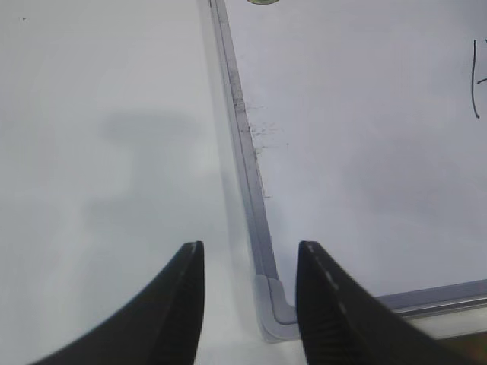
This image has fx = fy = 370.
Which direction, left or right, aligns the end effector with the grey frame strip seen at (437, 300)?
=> right
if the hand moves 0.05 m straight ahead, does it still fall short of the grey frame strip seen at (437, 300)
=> yes
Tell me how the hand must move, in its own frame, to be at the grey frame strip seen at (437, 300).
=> 0.140 m right, then 0.115 m down, then 0.128 m forward
